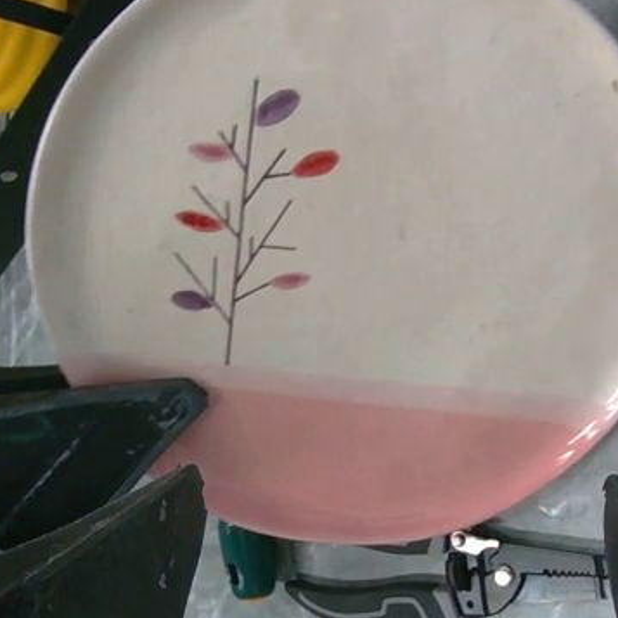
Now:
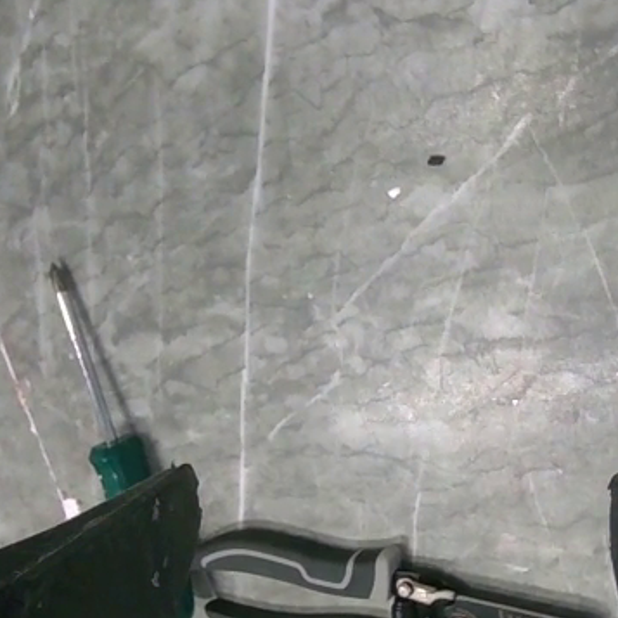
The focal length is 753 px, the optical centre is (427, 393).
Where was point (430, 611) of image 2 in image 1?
[478, 562]
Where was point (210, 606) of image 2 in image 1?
[289, 584]
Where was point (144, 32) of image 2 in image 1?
hidden
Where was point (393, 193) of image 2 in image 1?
hidden
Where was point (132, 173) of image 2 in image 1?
hidden
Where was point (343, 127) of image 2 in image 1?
hidden
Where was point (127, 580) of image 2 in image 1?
on the gripper
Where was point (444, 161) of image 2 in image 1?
hidden
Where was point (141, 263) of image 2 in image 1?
hidden
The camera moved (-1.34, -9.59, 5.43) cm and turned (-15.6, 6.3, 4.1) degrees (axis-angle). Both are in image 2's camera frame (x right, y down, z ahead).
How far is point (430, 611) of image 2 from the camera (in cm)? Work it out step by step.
Same point in image 1: (478, 562)
Lens distortion: small
Corrected for the turn = (478, 562) rotated by (15.6, -6.3, -4.1) degrees = (399, 353)
Shift in y = 353 - 611 = -258 px
Pixels from centre = 353 - 393 = -40 px
Depth = (focal length × move down - pixels from centre × move ahead) / shift = (753 × (-9.59) - (-40) × 5.43) / (-258) = (-7221.27 - (-217.2)) / (-258) = -7004.07 / (-258) = 27.1 cm
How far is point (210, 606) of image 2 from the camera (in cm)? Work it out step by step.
Same point in image 1: (289, 584)
Lens distortion: small
Corrected for the turn = (289, 584) rotated by (15.6, -6.3, -4.1) degrees = (214, 389)
Shift in y = 389 - 606 = -217 px
Pixels from centre = 389 - 393 = -4 px
Depth = (focal length × move down - pixels from centre × move ahead) / shift = (753 × (-9.59) - (-4) × 5.43) / (-217) = (-7221.27 - (-21.72)) / (-217) = -7199.55 / (-217) = 33.2 cm
